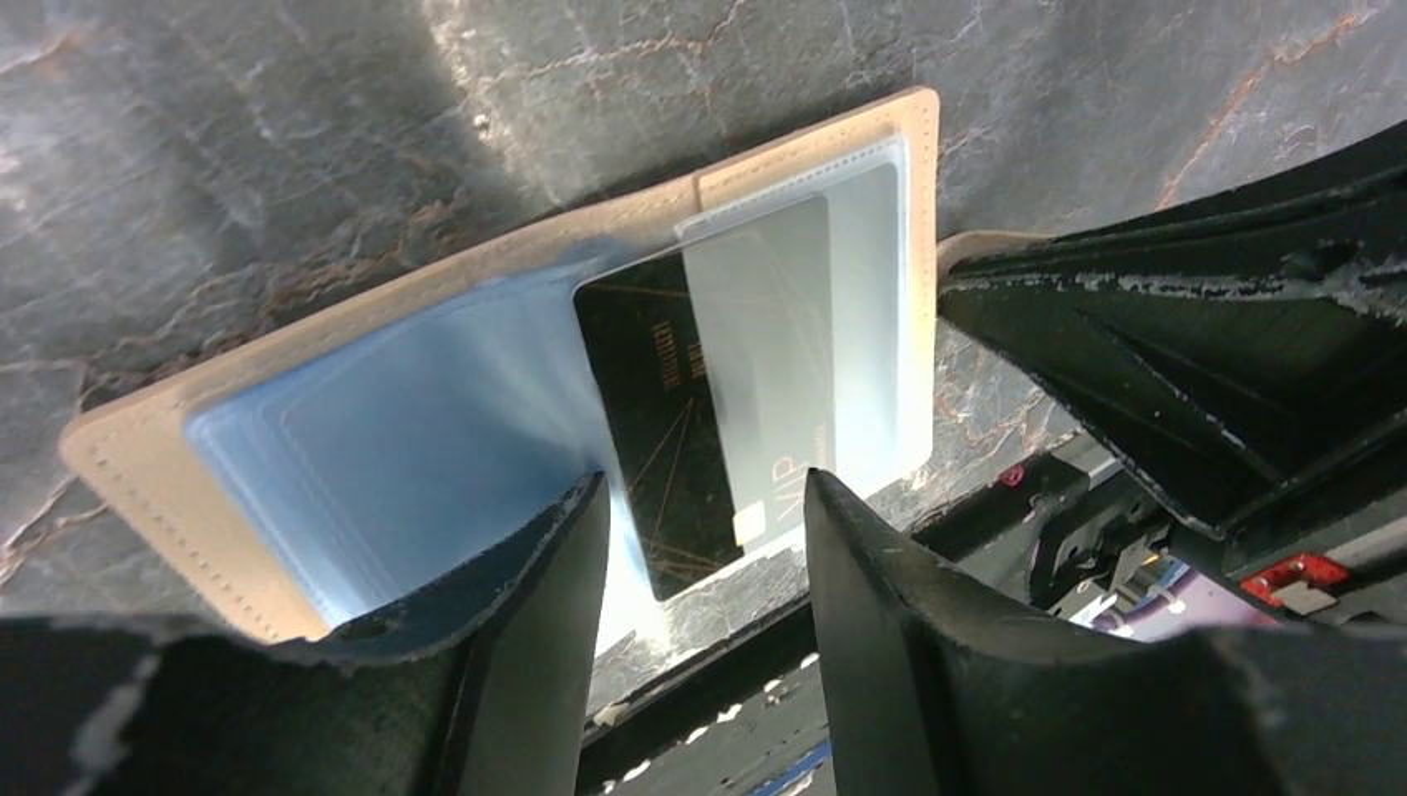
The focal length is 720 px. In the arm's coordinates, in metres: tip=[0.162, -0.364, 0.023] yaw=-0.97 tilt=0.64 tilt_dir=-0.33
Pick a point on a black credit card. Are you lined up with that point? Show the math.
Black credit card: pixel (656, 398)
Where the gripper would land if lowered vertically: (687, 471)
Gap right in the picture ≈ -0.007 m
Gap up in the picture ≈ 0.020 m
Picture right, in the arm's axes = (cos(yaw), sin(yaw)) = (cos(-0.97), sin(-0.97)) = (0.565, -0.825)
Picture up, in the arm's axes = (-sin(yaw), cos(yaw)) = (0.825, 0.565)
Move = gap right × picture right + gap up × picture up = -0.007 × (0.565, -0.825) + 0.020 × (0.825, 0.565) = (0.013, 0.017) m
Goal = tip + move = (0.162, -0.364) + (0.013, 0.017) = (0.175, -0.347) m
Length of the move = √(0.013² + 0.017²) = 0.021 m
Lined up (within 0.02 m)? 0.021 ≥ 0.02, so no
